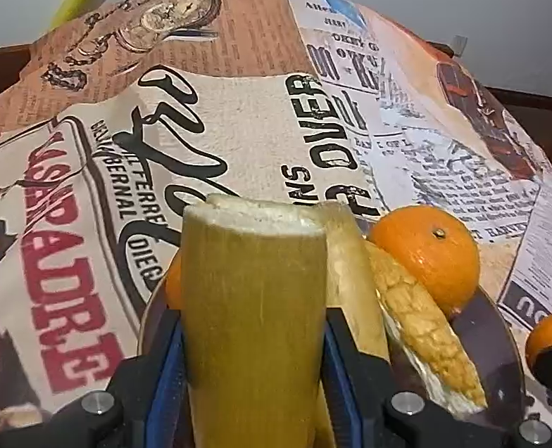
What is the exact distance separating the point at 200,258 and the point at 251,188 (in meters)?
0.213

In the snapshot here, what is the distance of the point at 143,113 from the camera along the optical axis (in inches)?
12.64

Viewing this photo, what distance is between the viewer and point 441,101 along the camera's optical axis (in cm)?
47.4

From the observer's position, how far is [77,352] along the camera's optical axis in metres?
0.179

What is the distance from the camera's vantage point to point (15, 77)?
628mm

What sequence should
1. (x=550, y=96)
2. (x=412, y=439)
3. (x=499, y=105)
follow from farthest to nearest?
(x=550, y=96) > (x=499, y=105) > (x=412, y=439)

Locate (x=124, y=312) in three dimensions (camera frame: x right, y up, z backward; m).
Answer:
(-0.077, -0.046, -0.209)

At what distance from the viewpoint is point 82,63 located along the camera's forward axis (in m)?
0.425

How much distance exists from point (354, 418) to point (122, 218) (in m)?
0.210

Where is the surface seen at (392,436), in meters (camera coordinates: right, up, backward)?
(0.022, -0.040, -0.073)

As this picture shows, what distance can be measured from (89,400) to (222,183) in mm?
241

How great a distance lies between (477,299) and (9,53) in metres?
0.763

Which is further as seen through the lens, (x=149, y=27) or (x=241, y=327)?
(x=149, y=27)

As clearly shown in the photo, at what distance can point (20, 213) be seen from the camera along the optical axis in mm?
249

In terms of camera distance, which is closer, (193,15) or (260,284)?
(260,284)

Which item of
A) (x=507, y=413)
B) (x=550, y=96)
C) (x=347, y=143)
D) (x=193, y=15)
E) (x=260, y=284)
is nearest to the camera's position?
(x=260, y=284)

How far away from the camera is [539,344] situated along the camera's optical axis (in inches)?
6.04

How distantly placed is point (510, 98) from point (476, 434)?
2.230 m

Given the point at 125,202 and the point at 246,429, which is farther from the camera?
the point at 125,202

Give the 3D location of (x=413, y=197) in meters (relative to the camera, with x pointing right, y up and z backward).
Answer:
(0.108, 0.020, -0.328)

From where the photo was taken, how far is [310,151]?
0.348 m

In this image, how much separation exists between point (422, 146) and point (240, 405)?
1.144ft

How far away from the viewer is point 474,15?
149.2 centimetres
